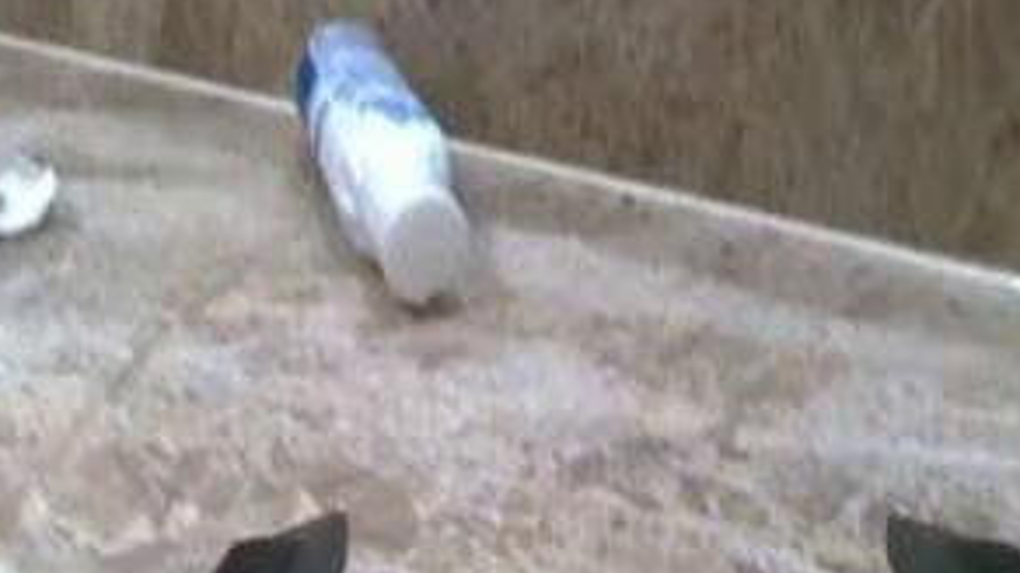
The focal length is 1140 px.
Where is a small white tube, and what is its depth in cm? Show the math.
Location: (379, 141)
Edges: (326, 184), (443, 137)
Size in pixels = sqrt((443 - 326)**2 + (184 - 137)**2) = 126 px
Real size ~ 4.2 cm
Distance from the camera = focal length * real size / size in pixels = 1140 * 4.2 / 126 = 38.0 cm
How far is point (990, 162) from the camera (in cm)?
37.3
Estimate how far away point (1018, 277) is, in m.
0.375
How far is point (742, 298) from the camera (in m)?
0.359
